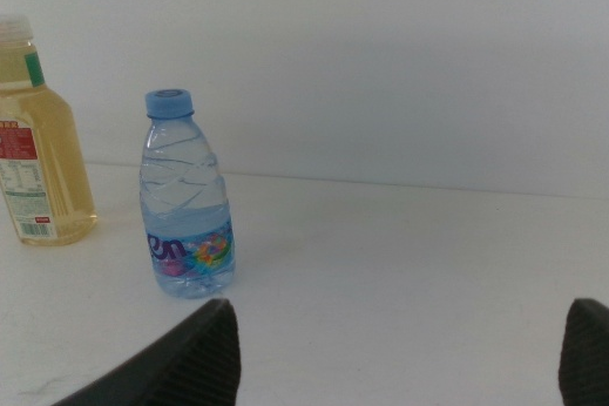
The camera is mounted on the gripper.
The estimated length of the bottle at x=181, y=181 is 16.7 cm.
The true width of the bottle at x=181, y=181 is 6.2 cm.
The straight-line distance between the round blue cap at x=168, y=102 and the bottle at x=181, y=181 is 5.8 cm.
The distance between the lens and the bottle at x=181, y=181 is 39.7 cm.
